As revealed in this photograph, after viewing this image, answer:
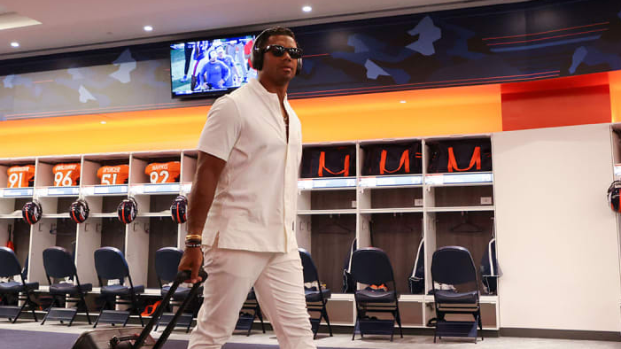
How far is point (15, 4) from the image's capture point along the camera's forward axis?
7.21m

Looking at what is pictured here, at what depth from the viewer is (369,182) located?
289 inches

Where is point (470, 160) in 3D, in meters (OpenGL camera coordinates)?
(1.75, 0.15, -7.14)

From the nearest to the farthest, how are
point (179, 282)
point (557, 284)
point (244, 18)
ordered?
point (179, 282), point (557, 284), point (244, 18)

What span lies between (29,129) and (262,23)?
432 cm

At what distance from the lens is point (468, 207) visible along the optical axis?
696cm

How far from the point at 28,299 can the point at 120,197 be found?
172 cm

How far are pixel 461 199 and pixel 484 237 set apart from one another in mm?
493

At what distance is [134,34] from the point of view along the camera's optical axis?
8.33 metres

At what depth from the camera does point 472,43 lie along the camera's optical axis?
701cm

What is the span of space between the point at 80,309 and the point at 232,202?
700 centimetres

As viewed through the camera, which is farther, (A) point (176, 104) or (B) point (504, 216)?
(A) point (176, 104)

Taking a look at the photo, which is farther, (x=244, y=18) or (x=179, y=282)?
(x=244, y=18)

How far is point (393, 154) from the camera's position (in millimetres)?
7585

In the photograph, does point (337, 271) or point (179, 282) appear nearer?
point (179, 282)

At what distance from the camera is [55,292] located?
7.52 metres

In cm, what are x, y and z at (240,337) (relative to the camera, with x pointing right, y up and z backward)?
(-70, -163, -653)

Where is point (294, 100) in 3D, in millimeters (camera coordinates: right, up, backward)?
(-187, 858, -7559)

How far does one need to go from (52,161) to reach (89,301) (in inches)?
80.3

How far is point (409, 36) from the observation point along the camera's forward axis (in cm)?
729

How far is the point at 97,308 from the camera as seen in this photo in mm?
8606

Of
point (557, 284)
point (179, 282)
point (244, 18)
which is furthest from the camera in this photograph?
point (244, 18)

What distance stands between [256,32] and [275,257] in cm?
615
